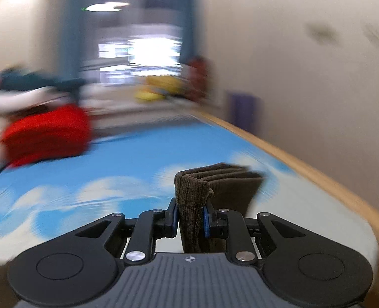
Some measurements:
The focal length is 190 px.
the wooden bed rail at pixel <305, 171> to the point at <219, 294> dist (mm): 644
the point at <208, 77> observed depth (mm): 1500
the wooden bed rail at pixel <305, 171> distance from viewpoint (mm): 550
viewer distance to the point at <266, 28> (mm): 1003
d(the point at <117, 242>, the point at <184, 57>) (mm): 2079
